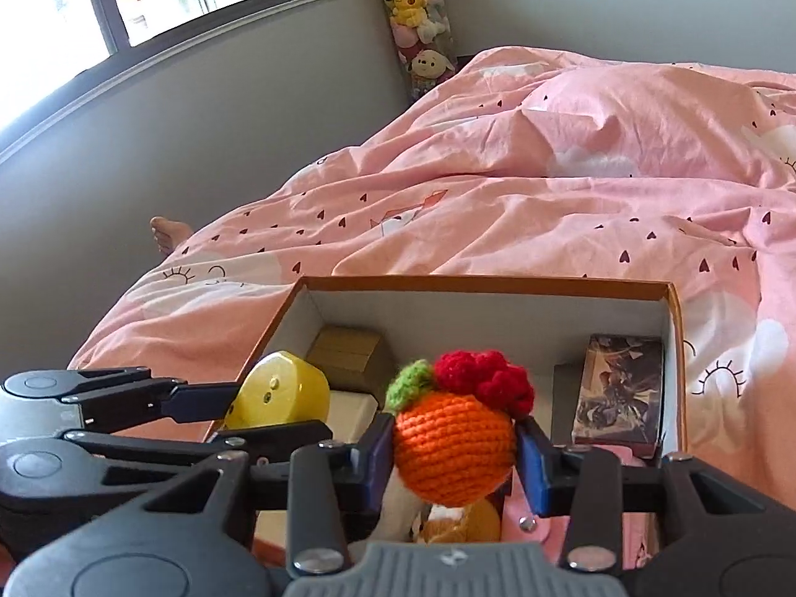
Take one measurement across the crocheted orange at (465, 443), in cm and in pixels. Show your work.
Actual size ≈ 4.6 cm
Edges: (453, 352), (474, 501)
Apparent size = √((474 − 453)² + (501 − 352)²) = 150 px
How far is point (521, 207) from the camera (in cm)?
54.9
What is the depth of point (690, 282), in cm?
39.0
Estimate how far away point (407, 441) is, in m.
0.126
